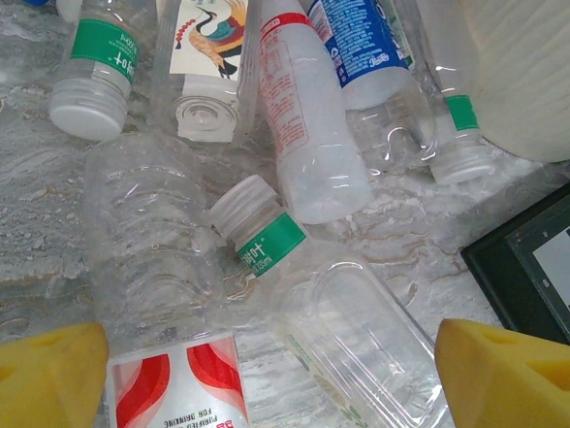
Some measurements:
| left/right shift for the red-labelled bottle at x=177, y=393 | 37 mm left |
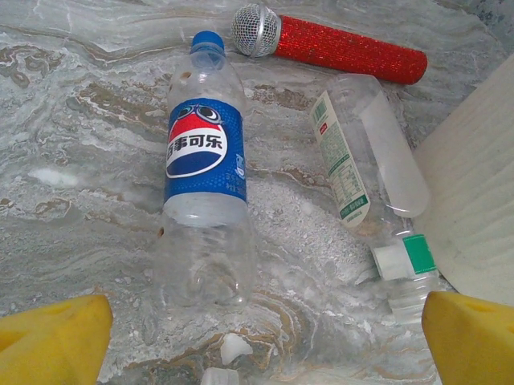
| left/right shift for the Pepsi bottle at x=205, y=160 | 38 mm left |
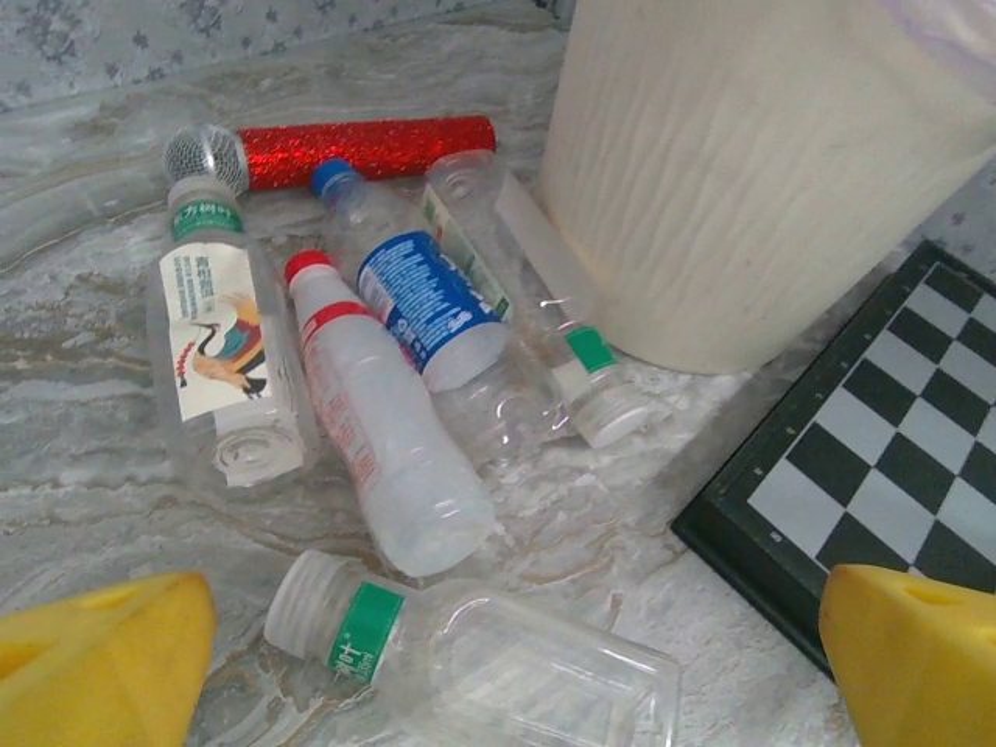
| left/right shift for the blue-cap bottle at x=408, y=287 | 57 mm left |
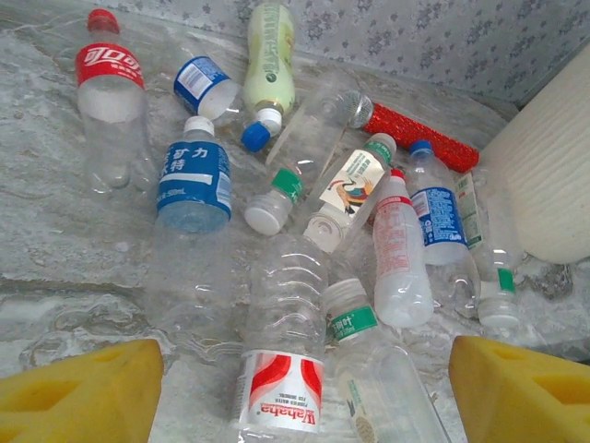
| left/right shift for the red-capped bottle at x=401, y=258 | 96 mm right |
